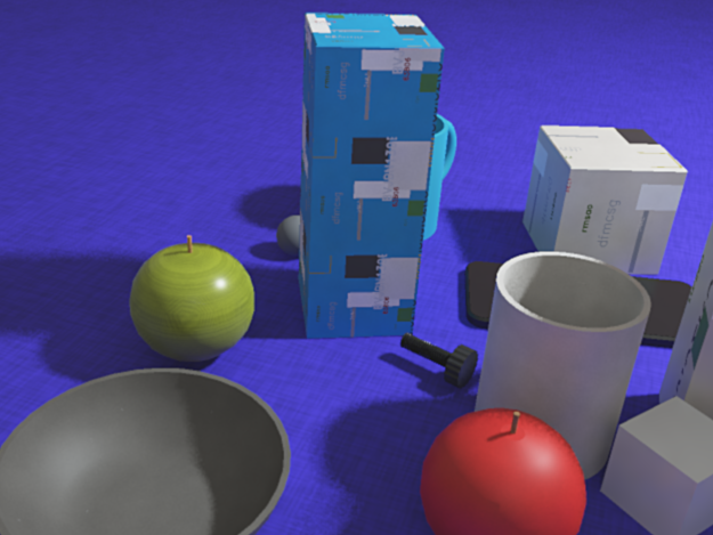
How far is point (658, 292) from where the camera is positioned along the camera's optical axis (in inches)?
21.78

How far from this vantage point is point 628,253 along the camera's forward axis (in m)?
0.579

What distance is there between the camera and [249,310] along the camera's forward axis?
0.457 meters

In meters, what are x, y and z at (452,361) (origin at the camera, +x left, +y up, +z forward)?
(-0.054, -0.053, 0.452)

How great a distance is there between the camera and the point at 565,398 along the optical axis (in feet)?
1.226

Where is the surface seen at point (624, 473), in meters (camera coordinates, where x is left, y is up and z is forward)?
(-0.128, -0.098, 0.382)

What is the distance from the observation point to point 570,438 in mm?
386

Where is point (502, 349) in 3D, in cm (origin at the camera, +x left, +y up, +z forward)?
(-7.0, -4.0, 38.4)

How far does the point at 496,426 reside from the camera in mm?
338

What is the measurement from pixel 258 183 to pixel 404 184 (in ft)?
0.882

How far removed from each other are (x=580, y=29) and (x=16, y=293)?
1018 mm

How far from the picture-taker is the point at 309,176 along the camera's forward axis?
45.4cm

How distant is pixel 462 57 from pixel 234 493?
832 millimetres

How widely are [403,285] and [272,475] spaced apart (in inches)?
6.40

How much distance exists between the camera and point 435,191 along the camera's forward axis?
60.3 centimetres

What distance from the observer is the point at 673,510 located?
1.189 feet
